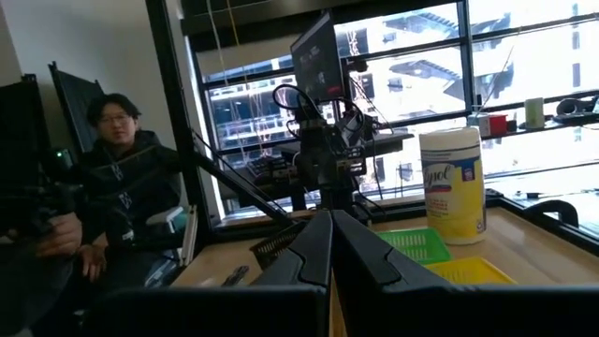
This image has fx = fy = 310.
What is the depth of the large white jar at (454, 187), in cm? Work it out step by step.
True size ≈ 20.9 cm
Endpoints: (449, 129), (459, 244)
Size in pixels = √((459 − 449)² + (244 − 129)²) = 115 px
Distance from the camera = focal length × true size ÷ size in pixels = 310 × 20.9 ÷ 115 = 56.3 cm
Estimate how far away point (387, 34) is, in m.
3.297
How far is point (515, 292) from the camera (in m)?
0.036
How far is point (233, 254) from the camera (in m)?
0.678
